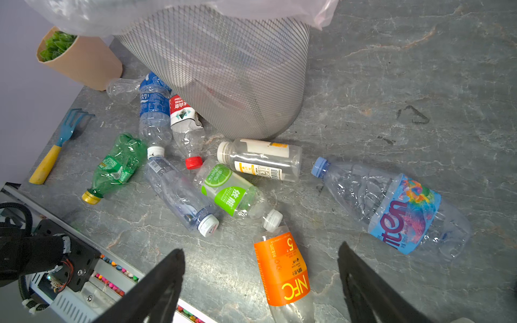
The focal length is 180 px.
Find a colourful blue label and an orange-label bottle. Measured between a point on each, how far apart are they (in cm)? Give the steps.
Colourful blue label: at (404, 217), depth ≈ 23.8 cm
Orange-label bottle: at (282, 267), depth ≈ 24.6 cm
Gap in the image plane ≈ 17.2 cm
Depth gap = 24.6 − 23.8 = 0.8 cm
Straight-line distance = √(gap in the image plane² + depth gap²) = √(17.2² + 0.8²) = 17.2 cm
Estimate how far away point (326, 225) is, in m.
0.297
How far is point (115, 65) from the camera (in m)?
0.516
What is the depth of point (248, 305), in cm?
28.7
